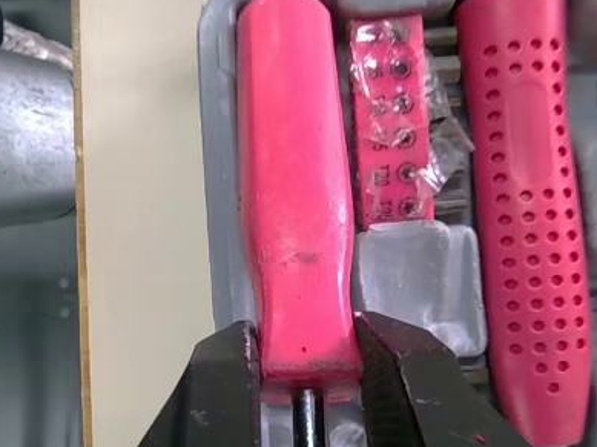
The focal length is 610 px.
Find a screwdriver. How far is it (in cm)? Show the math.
Location: (298, 211)
Edge pixels: (259, 326), (351, 317)
Size in pixels = sqrt((351 - 259)^2 + (326 - 317)^2) = 92 px
True size ≈ 1.5 cm
Distance = focal length * true size / size in pixels = 610 * 1.5 / 92 = 9.9 cm
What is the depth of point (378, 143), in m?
0.13
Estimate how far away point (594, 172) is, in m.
0.13
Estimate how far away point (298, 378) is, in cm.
9.4
